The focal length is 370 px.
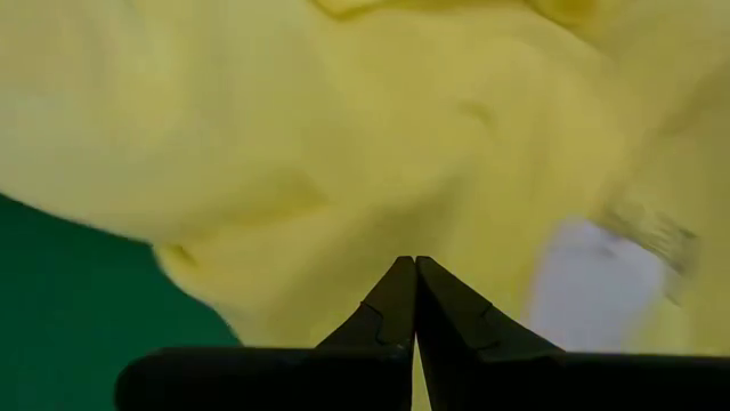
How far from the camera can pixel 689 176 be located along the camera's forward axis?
12.7cm

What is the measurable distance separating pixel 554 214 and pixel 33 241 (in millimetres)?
210

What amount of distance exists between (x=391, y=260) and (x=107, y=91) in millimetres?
121

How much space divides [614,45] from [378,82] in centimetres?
9.2

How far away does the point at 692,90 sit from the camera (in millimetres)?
131

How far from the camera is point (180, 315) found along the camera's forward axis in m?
0.14

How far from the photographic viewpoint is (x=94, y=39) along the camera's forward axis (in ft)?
0.44

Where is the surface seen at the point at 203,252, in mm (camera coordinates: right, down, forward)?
(-58, 15, 130)

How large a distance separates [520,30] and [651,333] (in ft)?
0.39

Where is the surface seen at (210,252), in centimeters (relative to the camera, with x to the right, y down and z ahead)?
(-5.6, 1.5, 13.0)

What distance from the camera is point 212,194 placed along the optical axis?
129mm

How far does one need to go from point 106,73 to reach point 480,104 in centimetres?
13.9

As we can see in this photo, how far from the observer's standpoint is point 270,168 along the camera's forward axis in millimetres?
131

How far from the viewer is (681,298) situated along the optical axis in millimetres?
118

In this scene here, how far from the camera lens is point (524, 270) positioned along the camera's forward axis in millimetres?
125

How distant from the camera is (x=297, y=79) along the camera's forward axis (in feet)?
0.47

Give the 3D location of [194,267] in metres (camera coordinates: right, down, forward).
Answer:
(-0.060, 0.020, 0.128)
